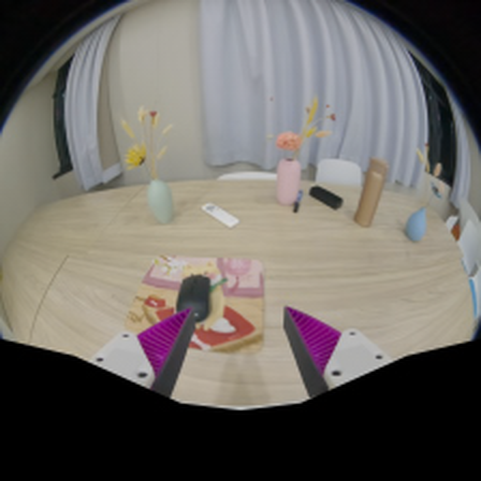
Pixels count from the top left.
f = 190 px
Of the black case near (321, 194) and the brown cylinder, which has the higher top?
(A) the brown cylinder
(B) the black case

A

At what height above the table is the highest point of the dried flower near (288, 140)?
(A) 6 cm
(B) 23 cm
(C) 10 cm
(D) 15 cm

B

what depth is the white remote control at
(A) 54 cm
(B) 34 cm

A

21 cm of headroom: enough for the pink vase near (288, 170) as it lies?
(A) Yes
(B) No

A

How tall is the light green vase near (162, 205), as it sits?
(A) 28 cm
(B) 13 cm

B

